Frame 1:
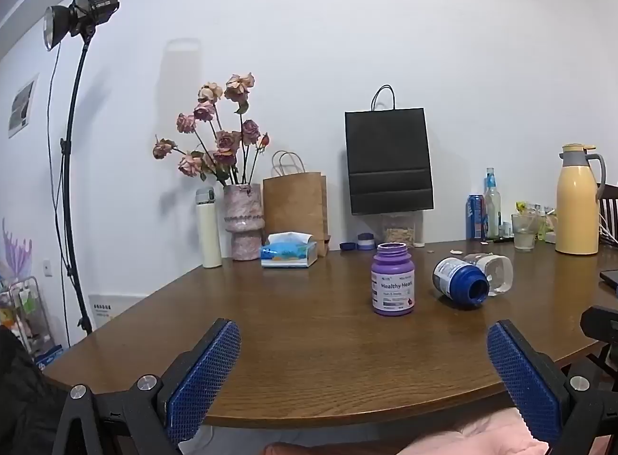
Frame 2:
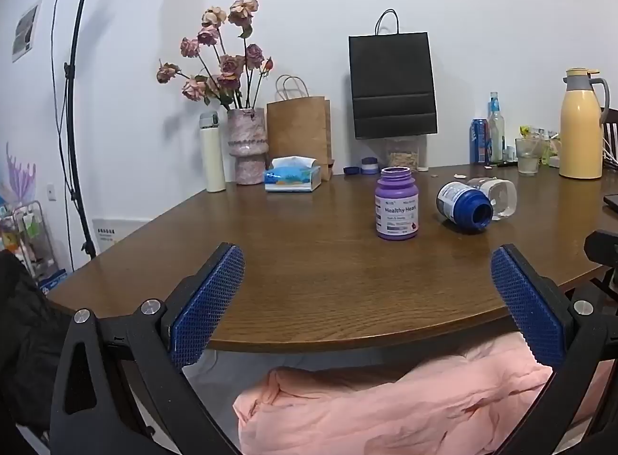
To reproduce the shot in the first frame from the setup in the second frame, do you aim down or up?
Up

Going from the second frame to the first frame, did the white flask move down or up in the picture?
Down

